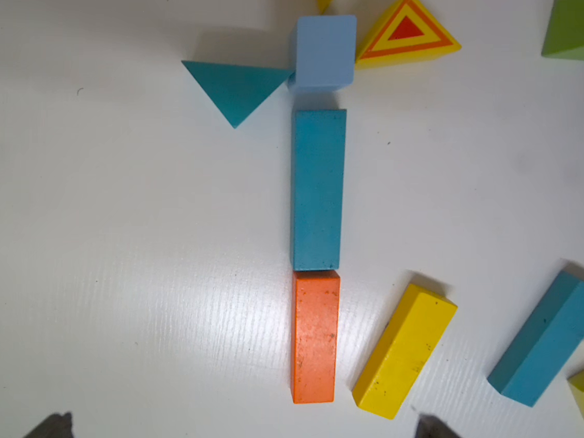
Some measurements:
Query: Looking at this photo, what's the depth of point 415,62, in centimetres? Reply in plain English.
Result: Relative to the camera, point 415,62 sits at a depth of 21.9 cm.
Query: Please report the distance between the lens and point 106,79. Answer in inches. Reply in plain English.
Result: Along the camera's viewing axis, point 106,79 is 7.6 in out.
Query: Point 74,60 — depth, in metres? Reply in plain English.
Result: Point 74,60 is at a depth of 0.187 m.
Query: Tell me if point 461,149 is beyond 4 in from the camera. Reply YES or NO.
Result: YES
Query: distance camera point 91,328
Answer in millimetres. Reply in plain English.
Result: The range from the camera to point 91,328 is 221 mm.
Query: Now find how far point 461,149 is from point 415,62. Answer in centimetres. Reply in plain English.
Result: A straight line from point 415,62 to point 461,149 would be 5.8 cm long.
